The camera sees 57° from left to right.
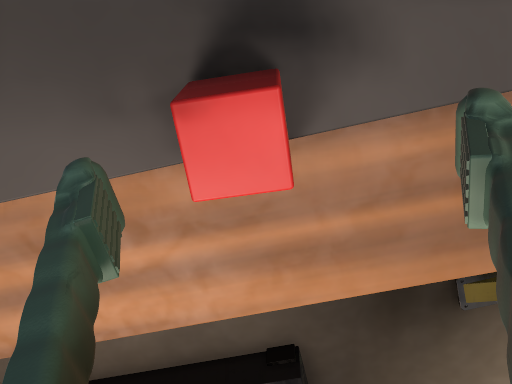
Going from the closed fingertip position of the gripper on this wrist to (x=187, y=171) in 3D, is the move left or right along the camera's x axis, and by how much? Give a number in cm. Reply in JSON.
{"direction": "left", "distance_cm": 4.0}

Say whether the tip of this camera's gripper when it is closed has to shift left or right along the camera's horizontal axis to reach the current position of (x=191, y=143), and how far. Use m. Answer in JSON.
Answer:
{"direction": "left", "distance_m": 0.037}

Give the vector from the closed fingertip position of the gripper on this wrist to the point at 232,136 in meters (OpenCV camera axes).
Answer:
(-0.019, -0.014, 0.039)

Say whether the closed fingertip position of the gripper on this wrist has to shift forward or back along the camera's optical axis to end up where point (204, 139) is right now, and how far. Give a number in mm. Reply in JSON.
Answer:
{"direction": "forward", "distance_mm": 40}

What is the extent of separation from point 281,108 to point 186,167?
5.2 centimetres

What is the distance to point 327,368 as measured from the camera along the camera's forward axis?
135.2 centimetres

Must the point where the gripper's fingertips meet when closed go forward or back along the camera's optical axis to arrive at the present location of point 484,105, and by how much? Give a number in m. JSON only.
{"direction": "back", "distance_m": 0.029}

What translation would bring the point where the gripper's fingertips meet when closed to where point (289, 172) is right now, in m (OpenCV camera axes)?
(0.008, 0.002, 0.045)

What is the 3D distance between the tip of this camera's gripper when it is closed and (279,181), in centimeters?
4.7

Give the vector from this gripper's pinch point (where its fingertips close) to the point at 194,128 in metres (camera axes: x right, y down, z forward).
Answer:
(-0.036, -0.018, 0.038)

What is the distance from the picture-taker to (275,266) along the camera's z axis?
1.072 feet

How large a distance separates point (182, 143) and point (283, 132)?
4.6cm

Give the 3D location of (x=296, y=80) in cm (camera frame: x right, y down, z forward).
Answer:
(2.2, -6.0, 25.4)

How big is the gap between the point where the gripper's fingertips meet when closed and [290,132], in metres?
0.092

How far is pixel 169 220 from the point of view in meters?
0.315

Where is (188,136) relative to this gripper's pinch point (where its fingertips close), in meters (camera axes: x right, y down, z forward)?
(-0.039, -0.014, 0.040)

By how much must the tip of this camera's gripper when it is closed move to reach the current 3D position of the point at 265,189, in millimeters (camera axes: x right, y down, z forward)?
(-3, 10, 49)

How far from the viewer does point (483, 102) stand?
0.486 feet

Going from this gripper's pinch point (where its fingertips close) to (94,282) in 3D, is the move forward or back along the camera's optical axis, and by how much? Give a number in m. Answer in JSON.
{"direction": "back", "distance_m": 0.033}

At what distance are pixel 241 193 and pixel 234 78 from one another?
0.197 feet
